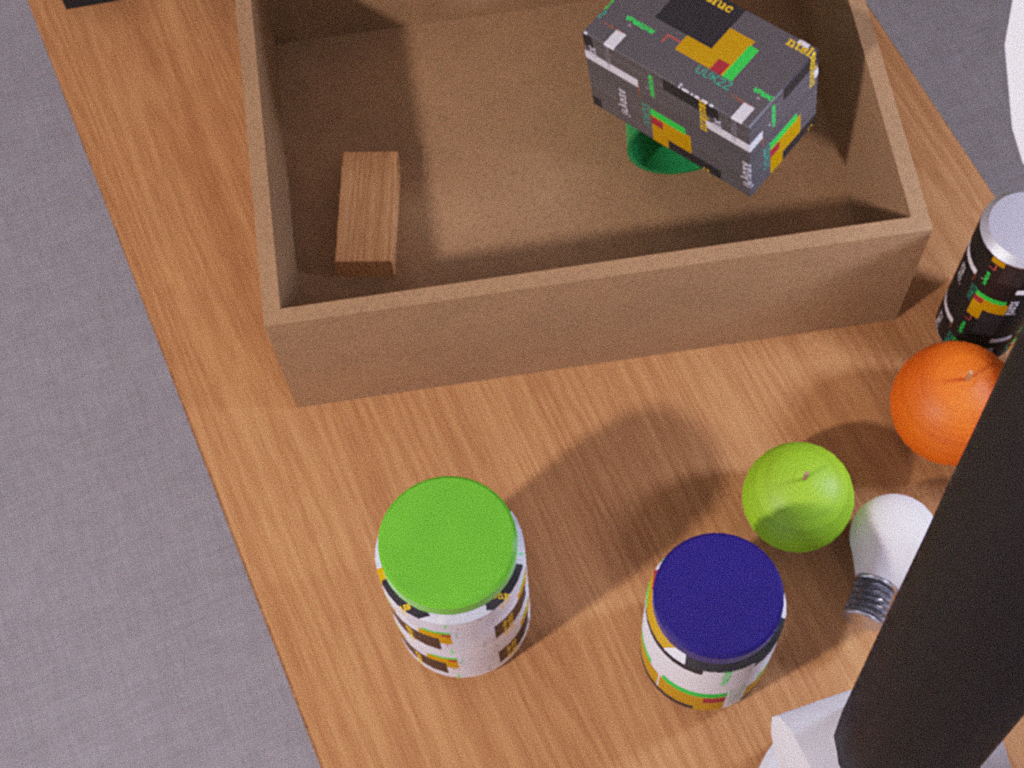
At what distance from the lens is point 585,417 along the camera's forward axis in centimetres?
102.7

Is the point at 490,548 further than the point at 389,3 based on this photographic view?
No

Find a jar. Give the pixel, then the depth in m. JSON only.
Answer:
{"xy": [455, 575], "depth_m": 0.837}

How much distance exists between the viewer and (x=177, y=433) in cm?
187.7

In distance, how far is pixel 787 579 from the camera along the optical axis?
0.978 metres

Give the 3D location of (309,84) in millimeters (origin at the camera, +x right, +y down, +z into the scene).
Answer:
(-146, -216, 1139)

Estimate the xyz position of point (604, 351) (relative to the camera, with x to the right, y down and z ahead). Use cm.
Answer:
(6.0, -2.1, 102.7)

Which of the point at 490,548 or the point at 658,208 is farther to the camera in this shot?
the point at 658,208

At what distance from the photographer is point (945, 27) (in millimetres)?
2076

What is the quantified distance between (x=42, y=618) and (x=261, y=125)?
984 mm

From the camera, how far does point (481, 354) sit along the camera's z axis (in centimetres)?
100.5

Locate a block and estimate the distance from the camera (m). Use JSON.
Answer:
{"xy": [368, 214], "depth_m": 1.066}

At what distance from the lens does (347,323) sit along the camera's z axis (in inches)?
37.00

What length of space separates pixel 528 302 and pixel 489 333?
42 mm

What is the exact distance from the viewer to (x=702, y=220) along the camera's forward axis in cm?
108.1

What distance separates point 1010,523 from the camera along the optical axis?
453 mm

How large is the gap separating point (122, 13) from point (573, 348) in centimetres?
44.4

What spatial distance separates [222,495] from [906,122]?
1.764 feet

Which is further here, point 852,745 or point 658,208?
point 658,208
